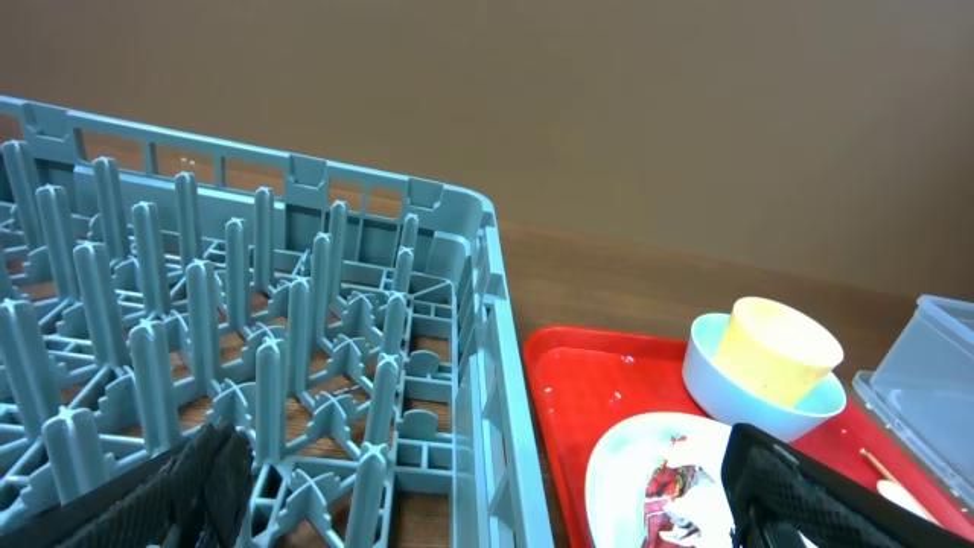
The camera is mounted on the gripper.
What's the horizontal offset of the yellow cup from the tool tip in this view, in centimetres? Leave out the unit. Use signs: + is right. Answer: 20.0
Along the gripper's pointing direction, would the yellow cup lie beyond a 10 cm advance? Return a boolean. Answer: true
What's the sideways correction so the jaws line up with the bowl at 735,405, in centimetres? Leave out the unit. Use signs: + is right. Answer: 18.2
Tell me how far into the scene the bowl at 735,405 sits, measured from the camera. In centimetres, please. Leave out the unit. Answer: 35.9
